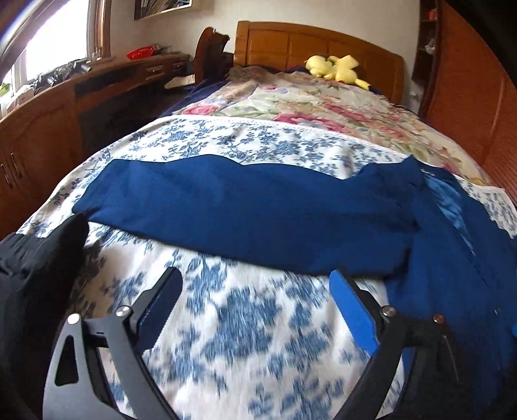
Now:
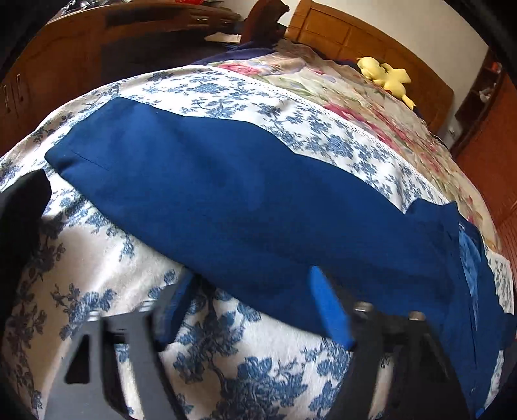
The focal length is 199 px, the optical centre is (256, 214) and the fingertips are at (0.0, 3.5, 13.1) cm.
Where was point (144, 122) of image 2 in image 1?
[139, 173]
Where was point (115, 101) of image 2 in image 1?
[113, 163]
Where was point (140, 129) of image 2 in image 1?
[138, 178]
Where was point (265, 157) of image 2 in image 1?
[223, 174]
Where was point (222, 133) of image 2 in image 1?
[193, 167]
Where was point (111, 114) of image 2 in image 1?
[115, 172]
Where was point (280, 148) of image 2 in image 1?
[231, 164]
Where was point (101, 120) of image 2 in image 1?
[109, 178]
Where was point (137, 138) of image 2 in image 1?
[138, 184]
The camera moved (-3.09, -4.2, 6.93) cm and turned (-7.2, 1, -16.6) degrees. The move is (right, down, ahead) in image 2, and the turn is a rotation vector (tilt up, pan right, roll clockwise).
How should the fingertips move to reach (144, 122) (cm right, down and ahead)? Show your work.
In image 1: (139, 173)
Lens distortion: too large to triangulate
Depth ≈ 15.9 cm
Right of the camera ≈ -11.1 cm
Down from the camera ≈ -9.1 cm
From the fingertips = (right, down, depth) - fingertips = (-11.1, -9.1, 15.9) - (0.0, 3.5, 13.1) = (-11.1, -12.6, 2.8) cm
Between the fingers? no
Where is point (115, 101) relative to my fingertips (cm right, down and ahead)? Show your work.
In image 1: (113, 163)
Lens distortion: too large to triangulate
Depth ≈ 17.5 cm
Right of the camera ≈ -18.1 cm
Down from the camera ≈ -14.5 cm
From the fingertips = (right, down, depth) - fingertips = (-18.1, -14.5, 17.5) - (0.0, 3.5, 13.1) = (-18.1, -18.0, 4.4) cm
Between the fingers? no
